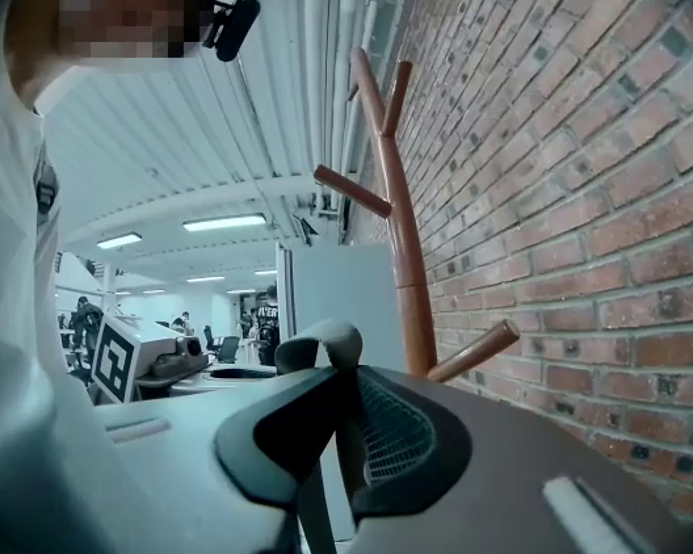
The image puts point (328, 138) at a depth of 1.39 m.
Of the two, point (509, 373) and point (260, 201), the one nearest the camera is point (509, 373).
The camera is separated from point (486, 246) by 0.44 m.
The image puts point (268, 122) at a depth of 1.49 m.
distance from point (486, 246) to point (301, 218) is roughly 2.40 m
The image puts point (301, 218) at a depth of 2.53 m.
